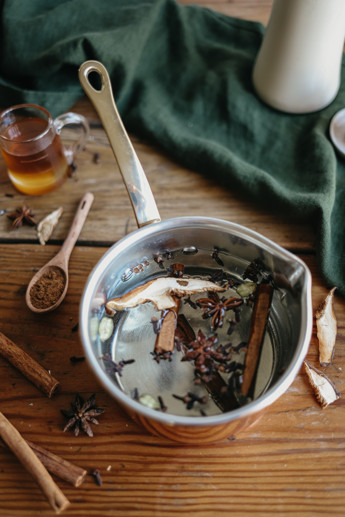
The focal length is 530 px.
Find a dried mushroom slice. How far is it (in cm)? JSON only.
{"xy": [162, 292], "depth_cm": 37.0}
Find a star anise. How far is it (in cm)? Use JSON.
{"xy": [200, 353], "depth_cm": 33.9}
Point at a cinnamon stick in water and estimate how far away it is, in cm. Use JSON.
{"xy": [256, 336], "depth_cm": 34.6}
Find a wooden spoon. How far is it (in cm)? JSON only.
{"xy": [62, 254], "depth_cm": 40.0}
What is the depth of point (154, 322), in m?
0.36
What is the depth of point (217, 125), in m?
0.46
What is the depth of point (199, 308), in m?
0.37
